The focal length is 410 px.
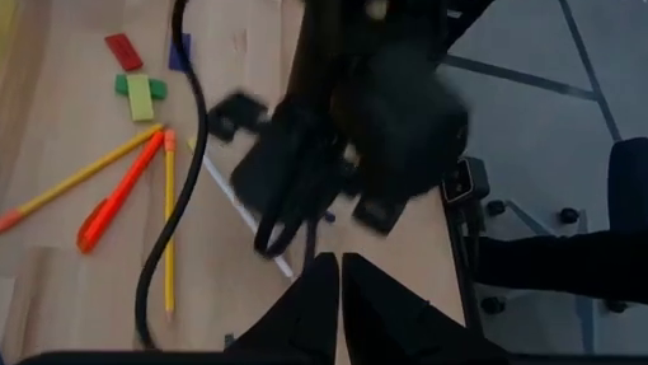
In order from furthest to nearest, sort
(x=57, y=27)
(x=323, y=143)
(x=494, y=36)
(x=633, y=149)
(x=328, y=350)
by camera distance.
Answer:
(x=494, y=36)
(x=633, y=149)
(x=57, y=27)
(x=323, y=143)
(x=328, y=350)

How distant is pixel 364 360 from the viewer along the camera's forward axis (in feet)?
0.27

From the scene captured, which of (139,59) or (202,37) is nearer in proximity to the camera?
(139,59)

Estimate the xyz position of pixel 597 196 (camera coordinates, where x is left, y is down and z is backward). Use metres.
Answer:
(-1.294, 0.069, -1.983)

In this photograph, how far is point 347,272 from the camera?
96mm

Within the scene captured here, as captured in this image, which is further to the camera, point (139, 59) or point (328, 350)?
point (139, 59)

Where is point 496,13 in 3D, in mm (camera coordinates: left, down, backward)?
(-944, -926, -2340)

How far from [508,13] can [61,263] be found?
2.61m

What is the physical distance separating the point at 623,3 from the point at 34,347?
147.48 inches

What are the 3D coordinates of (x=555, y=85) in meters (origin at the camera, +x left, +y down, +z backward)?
(-1.228, -0.509, -2.249)

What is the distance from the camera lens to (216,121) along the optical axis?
1.139 feet

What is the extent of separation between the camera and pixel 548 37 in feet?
7.96

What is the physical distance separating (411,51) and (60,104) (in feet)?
1.13

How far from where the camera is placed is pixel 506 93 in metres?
2.06

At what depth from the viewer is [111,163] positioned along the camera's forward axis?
382mm

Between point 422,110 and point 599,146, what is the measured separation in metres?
2.38

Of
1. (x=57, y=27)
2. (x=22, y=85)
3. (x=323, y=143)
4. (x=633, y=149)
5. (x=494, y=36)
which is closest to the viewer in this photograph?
(x=323, y=143)

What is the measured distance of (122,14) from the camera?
45.8cm

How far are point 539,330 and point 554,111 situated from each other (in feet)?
3.78

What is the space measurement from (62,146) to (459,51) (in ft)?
6.63

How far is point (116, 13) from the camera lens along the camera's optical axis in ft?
1.50

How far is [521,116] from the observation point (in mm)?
2032

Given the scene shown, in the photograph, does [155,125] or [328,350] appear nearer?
[328,350]
